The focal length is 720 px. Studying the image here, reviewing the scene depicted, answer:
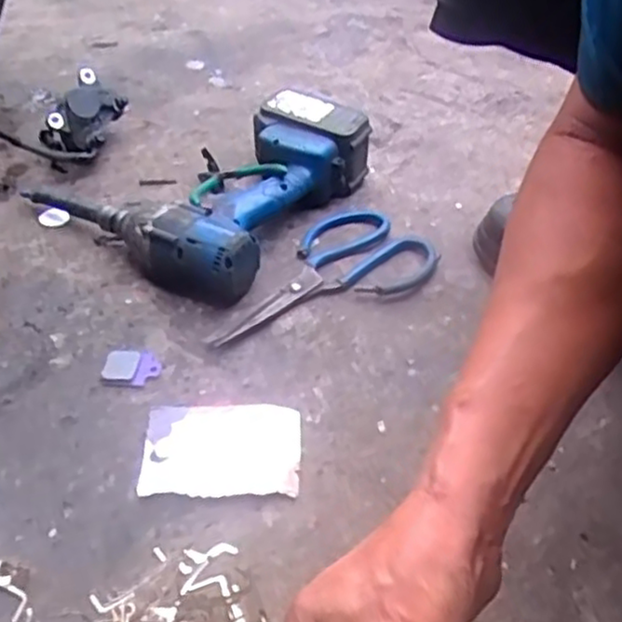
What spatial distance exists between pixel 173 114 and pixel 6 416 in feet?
1.360

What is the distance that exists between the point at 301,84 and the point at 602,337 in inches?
24.66

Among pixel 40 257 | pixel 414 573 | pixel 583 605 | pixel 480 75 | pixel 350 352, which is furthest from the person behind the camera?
pixel 480 75

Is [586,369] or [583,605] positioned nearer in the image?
[586,369]

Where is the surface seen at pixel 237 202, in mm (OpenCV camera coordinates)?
(-65, -96, 634)

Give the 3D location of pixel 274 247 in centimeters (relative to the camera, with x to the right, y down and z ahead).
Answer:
(-3.4, -5.8, 65.5)

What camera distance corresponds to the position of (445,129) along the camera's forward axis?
819 mm

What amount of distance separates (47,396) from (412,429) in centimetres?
27.3

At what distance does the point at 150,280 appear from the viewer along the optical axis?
0.622 metres

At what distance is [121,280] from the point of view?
2.047 feet

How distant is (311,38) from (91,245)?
0.469 metres

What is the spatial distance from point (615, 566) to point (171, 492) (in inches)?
11.29

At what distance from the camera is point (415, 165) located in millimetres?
761

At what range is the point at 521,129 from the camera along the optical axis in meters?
0.830

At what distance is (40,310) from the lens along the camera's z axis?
1.963ft

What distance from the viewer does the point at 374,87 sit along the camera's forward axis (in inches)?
34.23

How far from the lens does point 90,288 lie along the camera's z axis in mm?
616

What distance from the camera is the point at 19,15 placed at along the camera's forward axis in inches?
39.44

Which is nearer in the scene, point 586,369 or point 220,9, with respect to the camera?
point 586,369

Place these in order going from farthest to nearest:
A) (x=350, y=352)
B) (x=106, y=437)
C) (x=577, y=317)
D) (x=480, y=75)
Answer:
(x=480, y=75), (x=350, y=352), (x=106, y=437), (x=577, y=317)

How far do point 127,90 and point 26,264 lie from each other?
0.285 metres

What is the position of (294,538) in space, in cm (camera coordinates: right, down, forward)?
(-1.0, 14.5, 45.6)

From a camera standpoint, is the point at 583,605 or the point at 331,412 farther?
the point at 331,412
